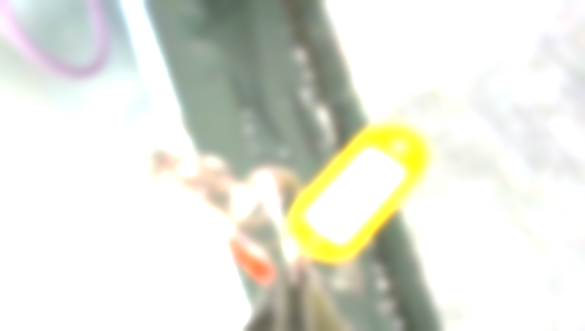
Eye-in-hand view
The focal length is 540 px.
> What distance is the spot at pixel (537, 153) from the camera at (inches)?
15.0 inches
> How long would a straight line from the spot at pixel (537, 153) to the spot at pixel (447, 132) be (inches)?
2.5 inches
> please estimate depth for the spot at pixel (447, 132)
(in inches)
15.8 inches
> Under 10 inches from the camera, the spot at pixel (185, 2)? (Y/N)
N
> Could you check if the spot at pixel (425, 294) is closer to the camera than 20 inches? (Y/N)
Y
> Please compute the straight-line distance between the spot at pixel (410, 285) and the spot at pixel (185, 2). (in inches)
11.4 inches
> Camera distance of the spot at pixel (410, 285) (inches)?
15.9 inches
